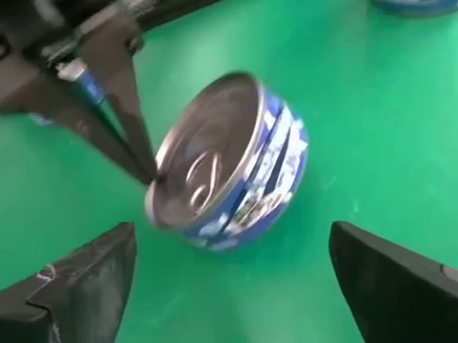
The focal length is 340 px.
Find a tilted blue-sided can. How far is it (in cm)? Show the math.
Pixel: (231, 163)
Edge pixels: (181, 232), (279, 99)
Apparent size = √((279 − 181)² + (232 − 99)²) = 165 px
True size ≈ 7.4 cm
Distance = focal length × true size ÷ apparent size = 340 × 7.4 ÷ 165 = 15.2 cm
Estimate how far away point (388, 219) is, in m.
0.166
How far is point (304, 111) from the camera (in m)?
0.227
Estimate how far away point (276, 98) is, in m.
0.155
